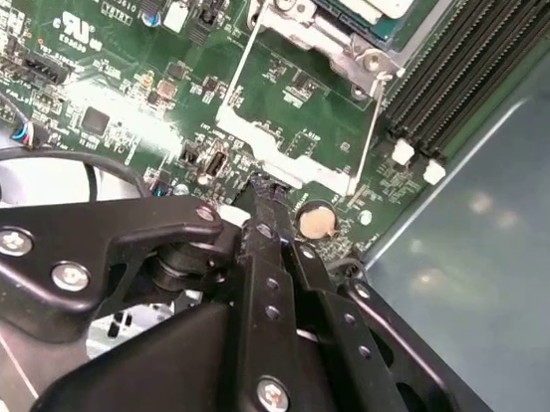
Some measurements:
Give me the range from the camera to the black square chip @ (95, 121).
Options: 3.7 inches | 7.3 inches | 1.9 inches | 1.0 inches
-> 7.3 inches
